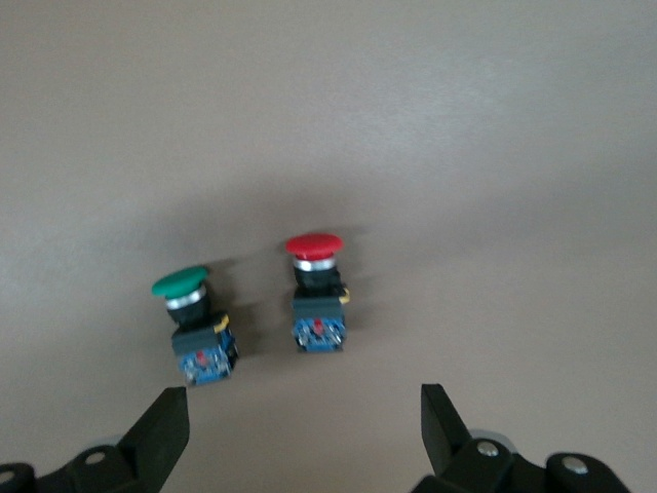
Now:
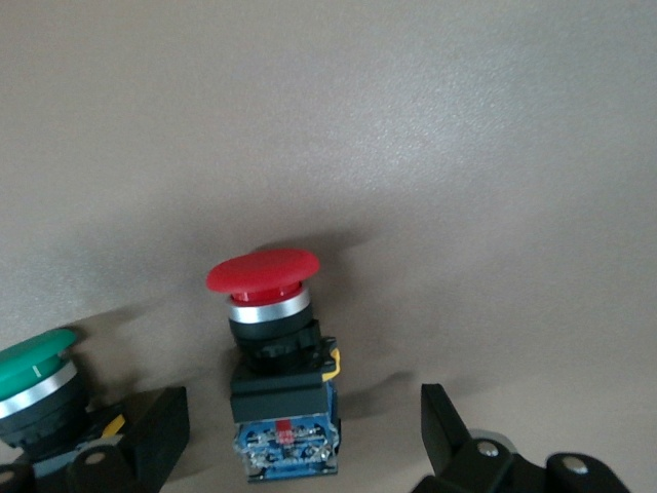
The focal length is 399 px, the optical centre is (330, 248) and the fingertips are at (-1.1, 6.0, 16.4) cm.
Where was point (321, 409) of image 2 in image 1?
[338, 316]
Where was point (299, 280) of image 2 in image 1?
[331, 252]
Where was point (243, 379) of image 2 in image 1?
[298, 297]
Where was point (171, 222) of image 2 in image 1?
[256, 199]
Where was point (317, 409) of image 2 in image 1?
[335, 316]
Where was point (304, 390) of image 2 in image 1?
[330, 307]
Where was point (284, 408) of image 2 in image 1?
[319, 314]
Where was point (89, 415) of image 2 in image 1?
[210, 315]
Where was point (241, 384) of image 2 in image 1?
[296, 300]
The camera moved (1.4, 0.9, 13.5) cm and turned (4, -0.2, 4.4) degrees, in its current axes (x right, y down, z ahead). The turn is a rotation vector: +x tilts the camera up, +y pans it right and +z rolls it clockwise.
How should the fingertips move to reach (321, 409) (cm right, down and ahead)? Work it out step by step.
Same point in image 1: (338, 316)
Lens distortion: small
Corrected for the turn = (338, 316) rotated by (-4, 0.2, -4.4) degrees = (346, 344)
Shift in y = 344 - 409 = -65 px
Pixels from centre = 344 - 248 = 96 px
Depth = (focal length * move down - pixels from centre * move ahead) / shift = (399 * 0.9 - 96 * 13.5) / (-65) = (359.1 - 1296) / (-65) = -936.9 / (-65) = 14.4 cm
Right of the camera = (x - centre x) * depth / focal length = (321 - 330) * 14.4 / 399 = -0.3 cm
Down from the camera = (y - centre y) * depth / focal length = (409 - 248) * 14.4 / 399 = 5.8 cm
Offset = (right, down, depth) - fingertips = (-0.3, 5.8, 14.4) - (-1.1, 6.0, 16.4) = (0.8, -0.2, -2.0) cm
If I closed now, would that point be between the fingertips? yes
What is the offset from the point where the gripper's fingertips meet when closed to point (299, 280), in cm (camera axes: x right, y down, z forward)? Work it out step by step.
Same point in image 1: (331, 252)
Lens distortion: small
Corrected for the turn = (331, 252) rotated by (-4, 0.2, -4.4) degrees = (334, 280)
Shift in x = 334 - 299 = 35 px
Pixels from centre = 334 - 330 = 4 px
Depth = (focal length * move right - pixels from centre * move ahead) / shift = (399 * 1.4 - 4 * 13.5) / 35 = (558.6 - 54) / 35 = 504.6 / 35 = 14.4 cm
Right of the camera = (x - centre x) * depth / focal length = (299 - 330) * 14.4 / 399 = -1.1 cm
Down from the camera = (y - centre y) * depth / focal length = (280 - 248) * 14.4 / 399 = 1.2 cm
Offset = (right, down, depth) - fingertips = (-1.1, 1.2, 14.4) - (-1.1, 6.0, 16.4) = (0.0, -4.8, -2.0) cm
If I closed now, would that point be between the fingertips? no
